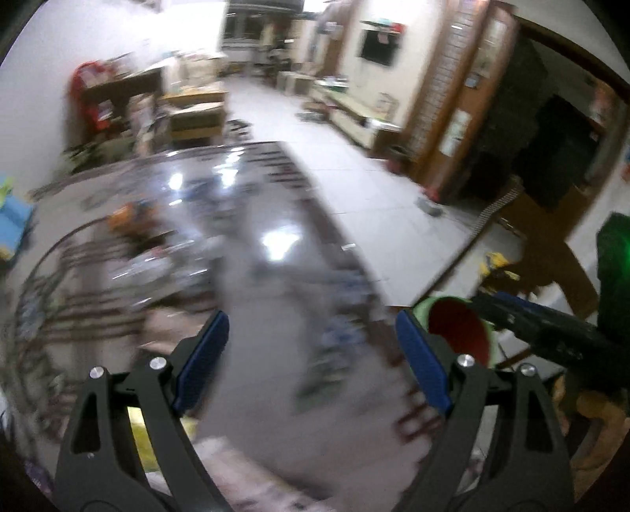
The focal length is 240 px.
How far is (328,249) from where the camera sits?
16.19 inches

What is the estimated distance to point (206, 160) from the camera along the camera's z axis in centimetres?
52.8

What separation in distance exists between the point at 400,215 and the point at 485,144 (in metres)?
1.280

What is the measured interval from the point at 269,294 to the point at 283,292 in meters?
0.020

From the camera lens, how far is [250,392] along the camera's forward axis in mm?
236

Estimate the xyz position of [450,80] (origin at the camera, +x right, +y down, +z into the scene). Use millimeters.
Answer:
(1318, -1602, 1632)

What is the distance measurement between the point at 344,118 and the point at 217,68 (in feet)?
6.344

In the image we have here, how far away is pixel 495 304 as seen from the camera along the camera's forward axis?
0.126 m

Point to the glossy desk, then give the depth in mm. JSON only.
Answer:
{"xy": [276, 244], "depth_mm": 395}

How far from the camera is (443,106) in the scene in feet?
5.803

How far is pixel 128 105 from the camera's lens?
623mm

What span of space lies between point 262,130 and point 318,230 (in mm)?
2504

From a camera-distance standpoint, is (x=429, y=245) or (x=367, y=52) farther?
(x=367, y=52)

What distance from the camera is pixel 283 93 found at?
4.027m

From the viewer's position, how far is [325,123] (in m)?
3.094

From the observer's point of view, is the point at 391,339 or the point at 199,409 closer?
the point at 199,409

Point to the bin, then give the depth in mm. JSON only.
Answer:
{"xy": [461, 334], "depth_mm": 521}

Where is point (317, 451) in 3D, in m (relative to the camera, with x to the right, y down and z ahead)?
(0.005, 0.230, 0.200)

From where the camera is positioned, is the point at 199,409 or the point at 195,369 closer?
the point at 195,369
